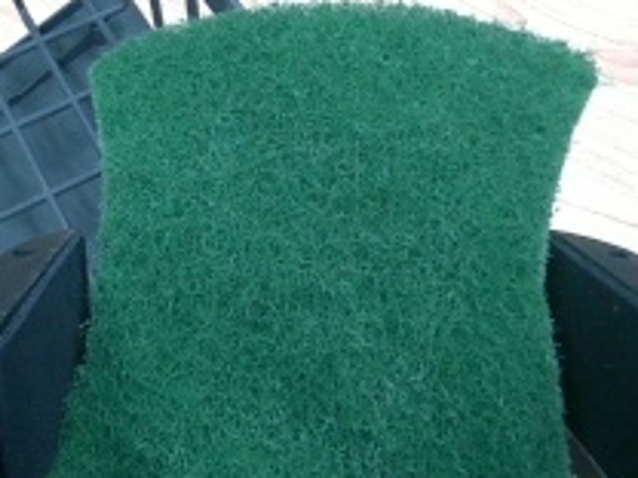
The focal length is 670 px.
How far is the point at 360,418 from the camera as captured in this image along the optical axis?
0.078 metres

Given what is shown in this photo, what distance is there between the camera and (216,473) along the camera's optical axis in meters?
0.076

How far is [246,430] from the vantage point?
3.05 inches

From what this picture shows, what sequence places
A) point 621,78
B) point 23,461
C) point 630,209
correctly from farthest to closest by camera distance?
point 621,78
point 630,209
point 23,461

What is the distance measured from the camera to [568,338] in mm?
90

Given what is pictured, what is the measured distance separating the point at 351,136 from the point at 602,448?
0.050 metres

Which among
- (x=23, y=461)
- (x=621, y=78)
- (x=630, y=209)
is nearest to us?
(x=23, y=461)

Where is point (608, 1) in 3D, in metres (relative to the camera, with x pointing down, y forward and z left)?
(-0.100, 0.294, -0.121)

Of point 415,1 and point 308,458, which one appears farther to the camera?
point 415,1

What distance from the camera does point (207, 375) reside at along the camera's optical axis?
80mm

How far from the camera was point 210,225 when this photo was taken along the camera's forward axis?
8.5cm

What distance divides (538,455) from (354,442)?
0.069 feet

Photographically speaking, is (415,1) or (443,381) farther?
(415,1)

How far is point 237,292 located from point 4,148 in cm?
15.4

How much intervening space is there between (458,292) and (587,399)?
0.85 inches

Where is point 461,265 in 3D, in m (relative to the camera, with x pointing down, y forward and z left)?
(0.003, 0.085, -0.017)

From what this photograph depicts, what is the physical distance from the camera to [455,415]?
79 mm

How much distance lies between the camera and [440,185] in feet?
0.290

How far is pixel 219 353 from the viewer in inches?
3.17

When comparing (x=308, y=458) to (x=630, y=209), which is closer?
(x=308, y=458)

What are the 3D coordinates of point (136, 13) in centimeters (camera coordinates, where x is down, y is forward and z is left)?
(-7.6, 22.1, 6.2)

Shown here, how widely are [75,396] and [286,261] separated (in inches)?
1.25

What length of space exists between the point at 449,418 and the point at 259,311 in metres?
0.026
